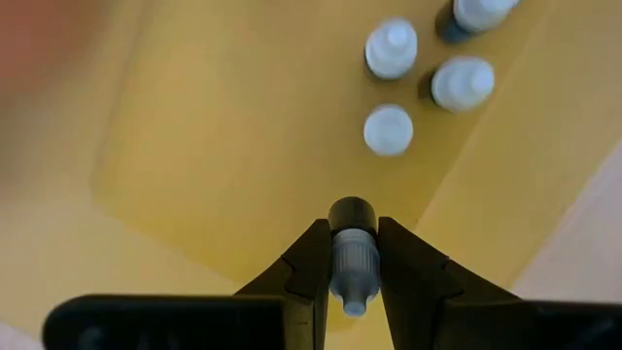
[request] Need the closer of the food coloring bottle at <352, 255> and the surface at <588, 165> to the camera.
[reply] The food coloring bottle at <352, 255>
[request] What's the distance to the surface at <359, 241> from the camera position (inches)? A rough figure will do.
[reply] 3 inches
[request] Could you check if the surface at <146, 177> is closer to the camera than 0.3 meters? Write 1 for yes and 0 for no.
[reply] 1
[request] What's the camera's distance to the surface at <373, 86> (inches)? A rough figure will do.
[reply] 6 inches
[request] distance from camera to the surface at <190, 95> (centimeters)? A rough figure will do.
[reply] 15 centimeters
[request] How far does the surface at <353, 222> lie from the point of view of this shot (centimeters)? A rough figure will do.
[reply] 10 centimeters
